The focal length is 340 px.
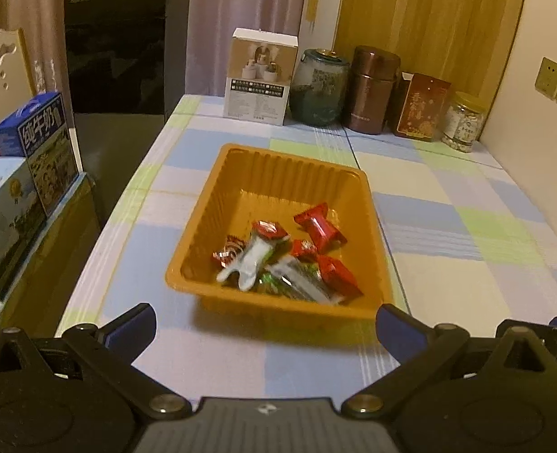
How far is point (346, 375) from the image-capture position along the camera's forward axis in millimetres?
309

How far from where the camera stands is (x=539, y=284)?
44.3cm

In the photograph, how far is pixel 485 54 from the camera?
0.70 m

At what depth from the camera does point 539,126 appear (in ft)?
2.05

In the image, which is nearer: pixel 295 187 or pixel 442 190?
pixel 295 187

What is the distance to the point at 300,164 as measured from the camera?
0.49 m

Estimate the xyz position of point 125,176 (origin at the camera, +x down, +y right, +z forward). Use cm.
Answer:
(-16.2, -49.4, 101.2)

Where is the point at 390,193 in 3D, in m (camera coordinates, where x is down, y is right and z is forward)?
(-0.059, 0.201, 0.579)

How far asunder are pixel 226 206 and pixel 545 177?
73.2 centimetres

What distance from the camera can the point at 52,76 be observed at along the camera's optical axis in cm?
144.6

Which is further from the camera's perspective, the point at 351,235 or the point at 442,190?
the point at 442,190

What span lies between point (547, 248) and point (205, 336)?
0.66 m

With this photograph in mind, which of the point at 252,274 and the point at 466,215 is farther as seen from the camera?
the point at 466,215

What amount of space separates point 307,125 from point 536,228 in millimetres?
569

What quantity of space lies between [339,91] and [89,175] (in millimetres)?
815

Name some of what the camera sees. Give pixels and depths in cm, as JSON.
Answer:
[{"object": "checked tablecloth", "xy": [456, 227], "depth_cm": 52.9}]

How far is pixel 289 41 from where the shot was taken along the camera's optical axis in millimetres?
613

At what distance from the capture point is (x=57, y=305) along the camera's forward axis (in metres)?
0.80
